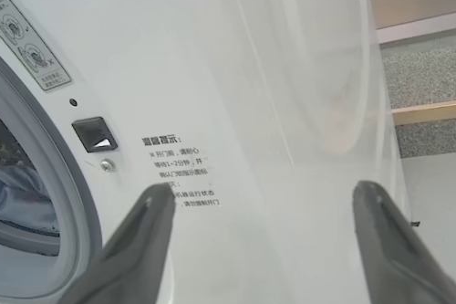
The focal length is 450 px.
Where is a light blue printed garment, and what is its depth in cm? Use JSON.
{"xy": [5, 193], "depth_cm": 49.6}
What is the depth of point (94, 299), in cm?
7.4
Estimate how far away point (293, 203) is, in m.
0.278
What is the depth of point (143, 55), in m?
0.206
